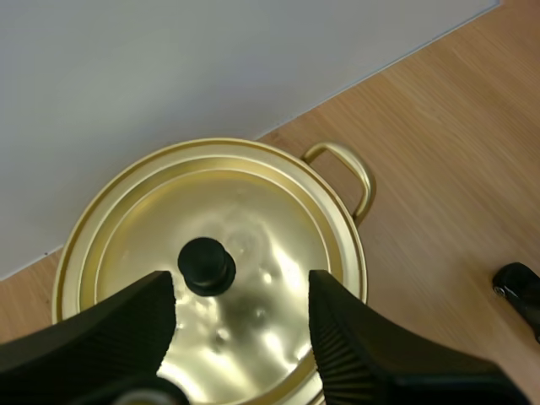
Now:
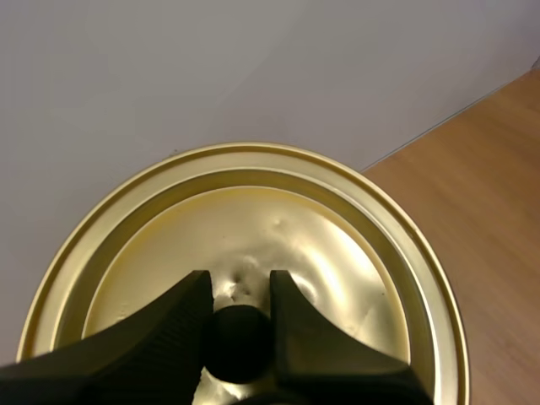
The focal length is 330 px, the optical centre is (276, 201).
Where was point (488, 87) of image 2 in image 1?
out of view
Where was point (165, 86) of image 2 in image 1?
out of view
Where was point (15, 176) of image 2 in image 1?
out of view
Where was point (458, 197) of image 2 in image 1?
[511, 111]
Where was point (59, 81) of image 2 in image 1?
out of view
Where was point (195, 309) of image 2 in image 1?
on the gripper
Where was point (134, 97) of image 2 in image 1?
out of view
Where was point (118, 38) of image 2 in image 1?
out of view
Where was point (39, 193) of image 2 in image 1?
out of view
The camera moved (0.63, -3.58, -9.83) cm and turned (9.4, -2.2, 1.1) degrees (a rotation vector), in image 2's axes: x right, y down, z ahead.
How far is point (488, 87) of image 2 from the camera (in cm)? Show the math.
Match in image 1: out of view, so can't triangulate
Estimated depth ≈ 49.0 cm
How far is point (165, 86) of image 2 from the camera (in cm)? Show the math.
Match in image 1: out of view, so can't triangulate
Estimated depth ≈ 18.6 cm
